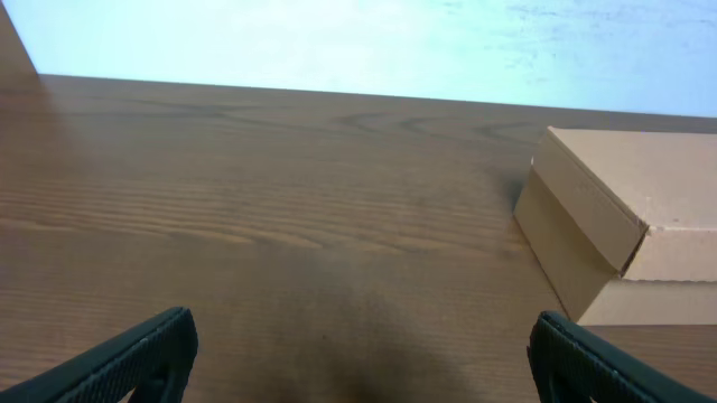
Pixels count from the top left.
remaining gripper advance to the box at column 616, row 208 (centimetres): 13.3
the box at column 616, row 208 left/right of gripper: right
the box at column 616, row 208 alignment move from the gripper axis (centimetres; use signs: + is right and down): 16.3, 3.2
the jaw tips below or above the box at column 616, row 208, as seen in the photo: below
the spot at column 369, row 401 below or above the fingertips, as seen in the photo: below
